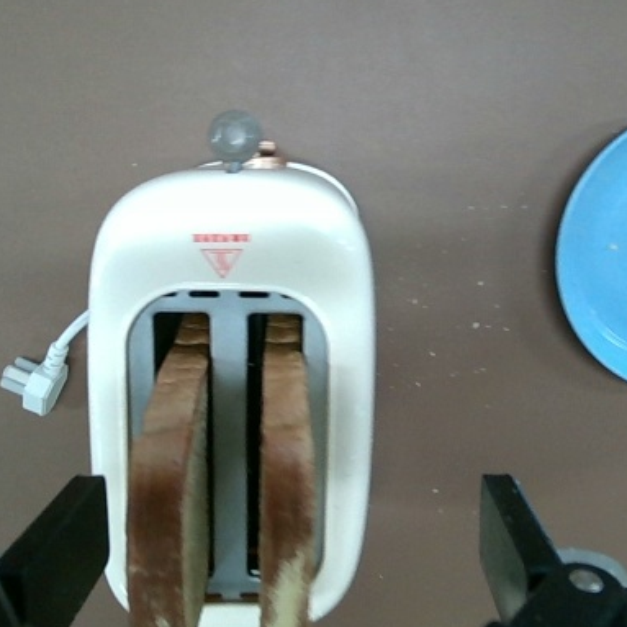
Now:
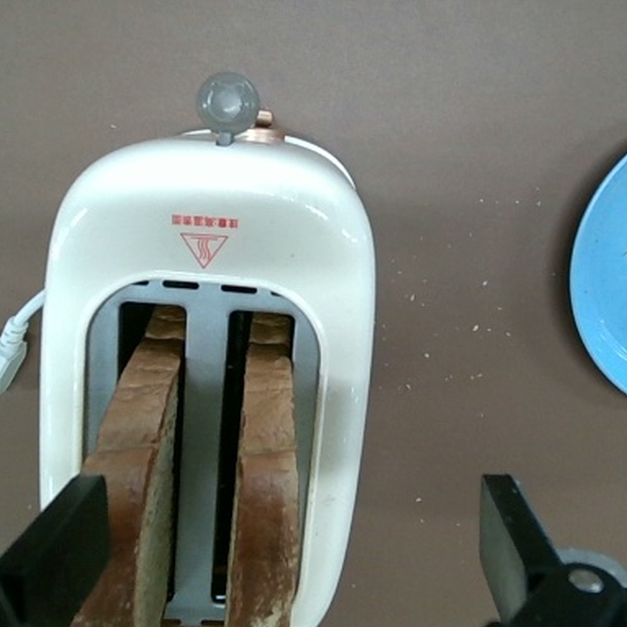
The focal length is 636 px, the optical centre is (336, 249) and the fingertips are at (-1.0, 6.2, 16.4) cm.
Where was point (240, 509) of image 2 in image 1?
[265, 471]
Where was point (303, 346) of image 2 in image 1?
[312, 340]
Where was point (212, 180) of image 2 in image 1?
[224, 203]
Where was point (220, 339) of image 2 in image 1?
[241, 340]
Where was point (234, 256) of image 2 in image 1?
[248, 266]
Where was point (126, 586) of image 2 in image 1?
[175, 540]
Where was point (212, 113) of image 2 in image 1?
[221, 146]
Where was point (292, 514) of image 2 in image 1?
[309, 474]
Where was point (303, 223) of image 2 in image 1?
[305, 234]
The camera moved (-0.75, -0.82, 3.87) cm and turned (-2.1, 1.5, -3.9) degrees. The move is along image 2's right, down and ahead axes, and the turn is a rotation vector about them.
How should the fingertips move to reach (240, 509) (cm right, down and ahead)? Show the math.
In image 1: (265, 471)
Lens distortion: small
Corrected for the turn = (265, 471) rotated by (2.1, -1.5, 3.9) degrees = (235, 440)
Disparity in y = 440 - 509 = -69 px
Pixels from centre = 440 - 249 = 191 px
Depth = (focal length * move down - pixels from centre * move ahead) / disparity = (636 * (-0.82) - 191 * 3.87) / (-69) = (-521.52 - 739.17) / (-69) = -1260.69 / (-69) = 18.3 cm
Right of the camera = (x - centre x) * depth / focal length = (240 - 336) * 18.3 / 636 = -2.8 cm
Down from the camera = (y - centre y) * depth / focal length = (509 - 249) * 18.3 / 636 = 7.5 cm
Offset = (right, down, depth) - fingertips = (-2.8, 7.5, 18.3) - (-1.0, 6.2, 16.4) = (-1.8, 1.3, 1.9) cm
Between the fingers? no
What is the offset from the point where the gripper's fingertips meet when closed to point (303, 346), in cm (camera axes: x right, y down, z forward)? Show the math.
In image 1: (312, 340)
Lens distortion: small
Corrected for the turn = (312, 340) rotated by (2.1, -1.5, 3.9) degrees = (290, 314)
Disparity in y = 314 - 346 = -32 px
Pixels from centre = 314 - 249 = 65 px
Depth = (focal length * move down - pixels from centre * move ahead) / disparity = (636 * (-0.82) - 65 * 3.87) / (-32) = (-521.52 - 251.55) / (-32) = -773.07 / (-32) = 24.2 cm
Right of the camera = (x - centre x) * depth / focal length = (303 - 336) * 24.2 / 636 = -1.3 cm
Down from the camera = (y - centre y) * depth / focal length = (346 - 249) * 24.2 / 636 = 3.7 cm
Offset = (right, down, depth) - fingertips = (-1.3, 3.7, 24.2) - (-1.0, 6.2, 16.4) = (-0.3, -2.5, 7.8) cm
Between the fingers? no
